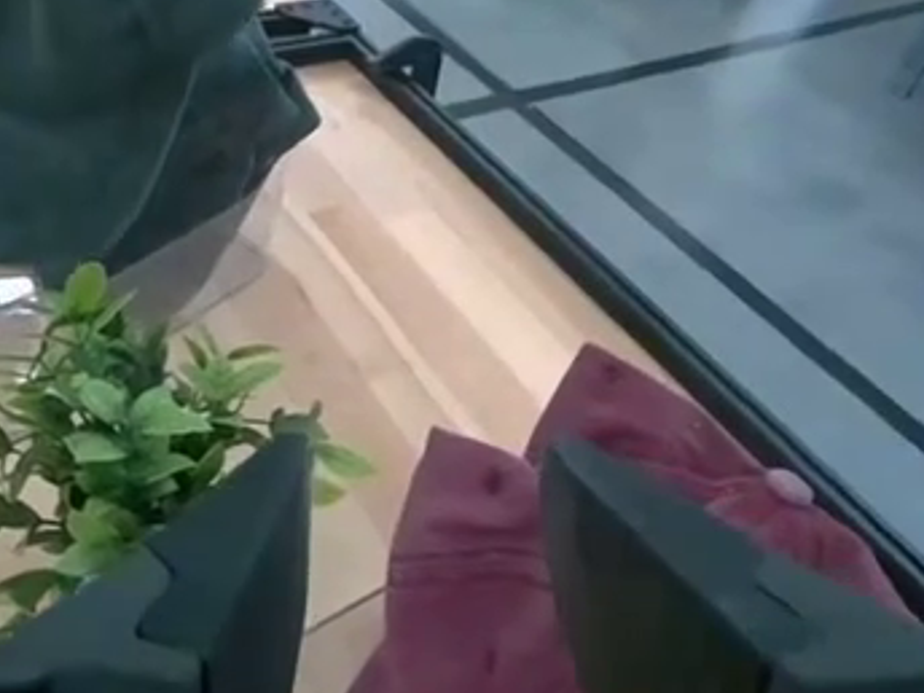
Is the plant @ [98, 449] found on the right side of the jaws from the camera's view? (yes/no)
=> no
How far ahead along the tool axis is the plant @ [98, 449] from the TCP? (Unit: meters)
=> 0.18 m
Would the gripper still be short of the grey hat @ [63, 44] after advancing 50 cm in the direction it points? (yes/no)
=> no
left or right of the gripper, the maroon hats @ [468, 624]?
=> right
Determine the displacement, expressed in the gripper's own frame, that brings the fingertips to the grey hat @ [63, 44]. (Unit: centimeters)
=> left: 15 cm, up: 4 cm, forward: 32 cm
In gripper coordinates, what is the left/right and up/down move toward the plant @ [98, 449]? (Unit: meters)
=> left: 0.10 m, down: 0.09 m
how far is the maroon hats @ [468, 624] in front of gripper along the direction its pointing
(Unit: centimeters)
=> 15 cm
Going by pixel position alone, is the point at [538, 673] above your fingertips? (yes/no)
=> no
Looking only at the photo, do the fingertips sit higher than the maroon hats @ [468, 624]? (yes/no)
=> yes
